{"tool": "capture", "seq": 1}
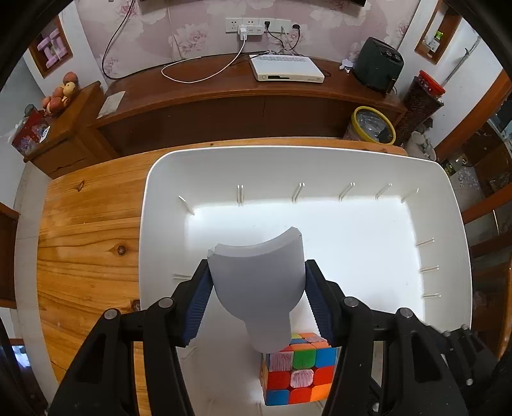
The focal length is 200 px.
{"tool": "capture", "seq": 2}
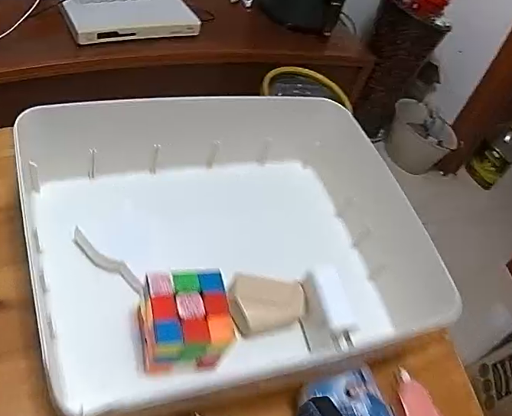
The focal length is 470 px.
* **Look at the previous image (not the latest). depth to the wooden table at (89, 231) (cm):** 18.1
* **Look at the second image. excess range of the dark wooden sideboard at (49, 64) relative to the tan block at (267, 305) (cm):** 58.6
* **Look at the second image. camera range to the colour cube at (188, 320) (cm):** 29.3
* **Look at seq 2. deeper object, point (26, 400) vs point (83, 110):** point (83, 110)
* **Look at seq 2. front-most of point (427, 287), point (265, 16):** point (427, 287)
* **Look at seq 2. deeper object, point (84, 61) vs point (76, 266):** point (84, 61)
